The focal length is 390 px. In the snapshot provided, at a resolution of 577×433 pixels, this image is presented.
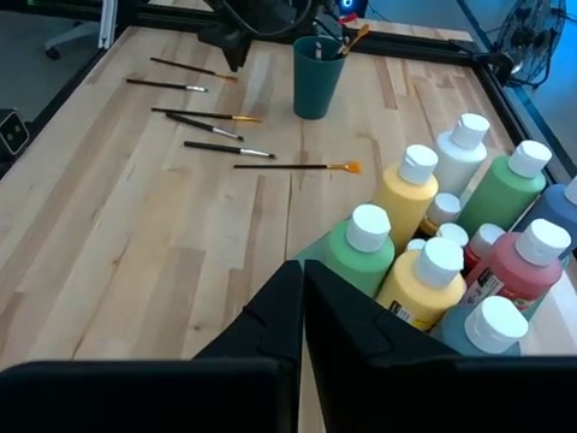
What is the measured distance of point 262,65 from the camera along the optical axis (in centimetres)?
72.8

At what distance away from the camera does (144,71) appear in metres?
0.670

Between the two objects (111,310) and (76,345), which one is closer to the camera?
(76,345)

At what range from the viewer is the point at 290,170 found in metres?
0.542

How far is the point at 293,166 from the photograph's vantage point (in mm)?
548

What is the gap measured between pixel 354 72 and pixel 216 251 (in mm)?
488

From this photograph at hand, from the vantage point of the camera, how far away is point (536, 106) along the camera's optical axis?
2.499m

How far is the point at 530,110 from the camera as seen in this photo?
245.4cm

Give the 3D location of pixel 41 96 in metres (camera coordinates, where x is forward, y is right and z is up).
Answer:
(1.946, -1.277, 0.618)

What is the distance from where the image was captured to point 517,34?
240.5cm

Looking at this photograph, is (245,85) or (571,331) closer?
(571,331)

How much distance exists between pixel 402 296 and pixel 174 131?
1.399 ft

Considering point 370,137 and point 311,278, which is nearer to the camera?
point 311,278

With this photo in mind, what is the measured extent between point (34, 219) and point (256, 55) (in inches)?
19.81

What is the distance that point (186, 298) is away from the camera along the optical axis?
39.3 centimetres

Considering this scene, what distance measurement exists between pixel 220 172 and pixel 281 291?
1.488 ft

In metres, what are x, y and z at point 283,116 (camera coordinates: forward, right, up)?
(0.627, -0.009, 0.162)

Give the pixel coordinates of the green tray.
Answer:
(317, 250)
